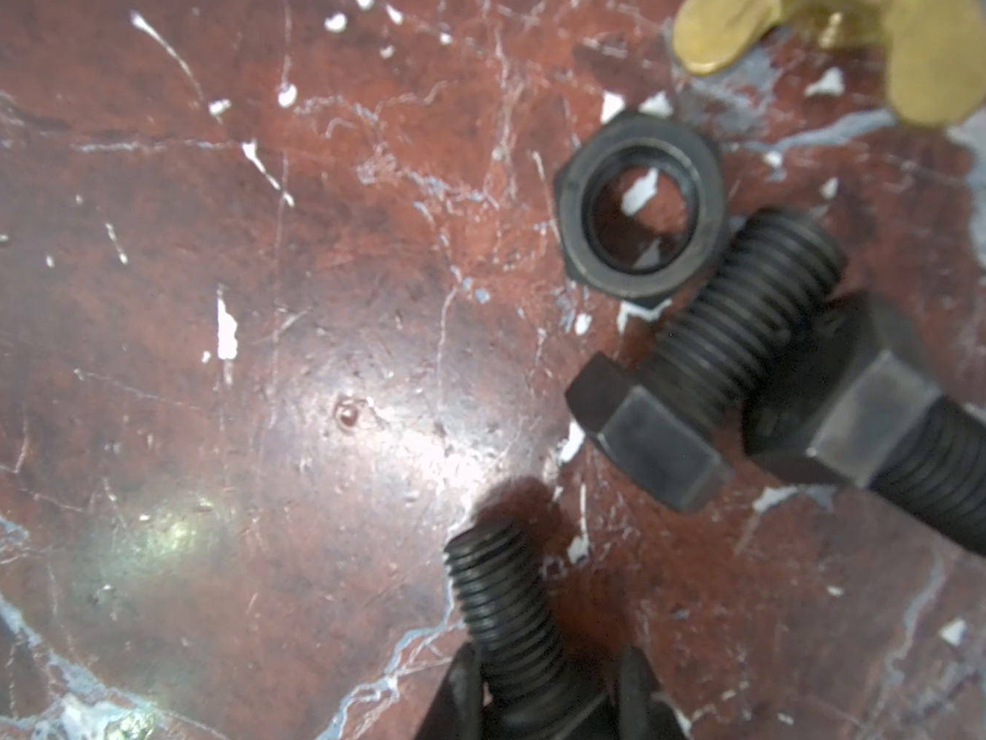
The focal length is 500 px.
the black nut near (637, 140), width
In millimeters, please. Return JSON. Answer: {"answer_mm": 23}
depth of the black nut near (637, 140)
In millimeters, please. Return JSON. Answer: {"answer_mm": 67}
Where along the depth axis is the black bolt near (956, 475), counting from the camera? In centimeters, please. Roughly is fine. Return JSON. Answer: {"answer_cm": 6}
